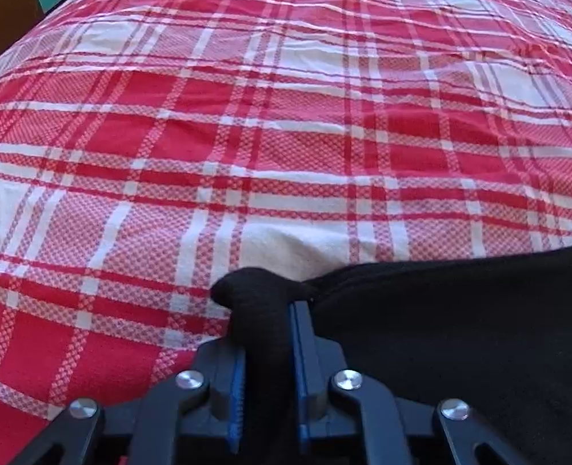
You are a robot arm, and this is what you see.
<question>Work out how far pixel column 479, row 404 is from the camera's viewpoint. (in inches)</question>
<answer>Depth: 3.9in.</answer>
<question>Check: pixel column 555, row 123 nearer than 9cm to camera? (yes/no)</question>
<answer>no</answer>
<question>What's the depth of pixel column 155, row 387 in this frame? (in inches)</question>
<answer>Maybe 2.8in.</answer>
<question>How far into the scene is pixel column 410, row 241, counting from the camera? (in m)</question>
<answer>0.141m.</answer>
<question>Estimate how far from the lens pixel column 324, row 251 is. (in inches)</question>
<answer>The depth is 5.4in.</answer>
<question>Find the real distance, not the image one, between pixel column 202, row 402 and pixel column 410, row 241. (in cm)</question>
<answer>Roughly 10.5cm.</answer>
